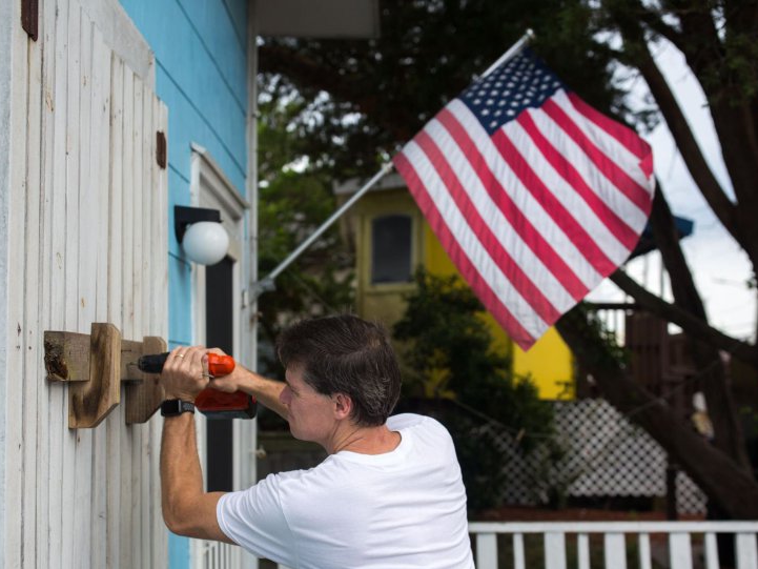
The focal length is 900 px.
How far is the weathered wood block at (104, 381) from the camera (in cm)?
184.4
